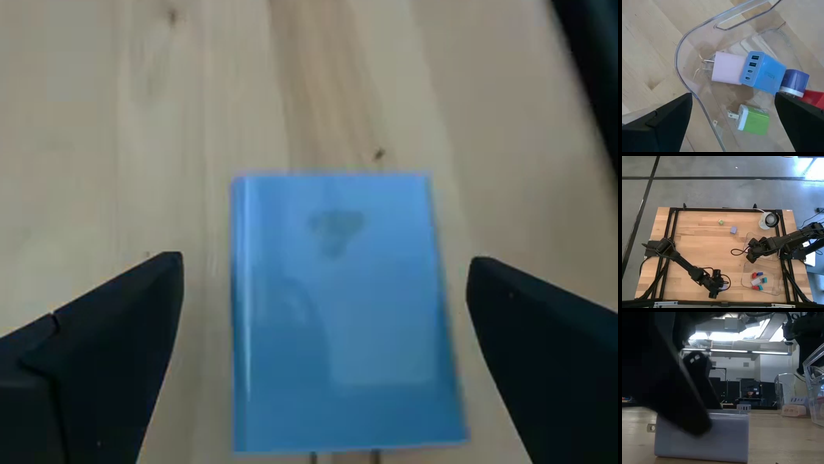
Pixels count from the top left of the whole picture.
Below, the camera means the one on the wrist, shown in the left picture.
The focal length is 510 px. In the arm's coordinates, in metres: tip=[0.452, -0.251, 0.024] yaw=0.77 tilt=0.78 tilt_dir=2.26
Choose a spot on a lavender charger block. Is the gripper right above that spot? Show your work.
Lavender charger block: at (345, 311)
Where the gripper would land: (322, 275)
Error right in the image ~ 0.003 m
Error up in the image ~ -0.008 m
Image right, in the arm's axes = (cos(yaw), sin(yaw)) = (cos(0.77), sin(0.77)) = (0.718, 0.696)
Image up, in the arm's axes = (-sin(yaw), cos(yaw)) = (-0.696, 0.718)
Move = error right * image right + error up * image up = 0.003 * (0.718, 0.696) + (-0.008) * (-0.696, 0.718) = (0.008, -0.004) m
Target = tip + move = (0.452, -0.251) + (0.008, -0.004) = (0.460, -0.255) m
Length of the move = sqrt(0.008**2 + (-0.004)**2) = 0.009 m
Lined up (within 0.02 m)? 0.009 < 0.02, so yes
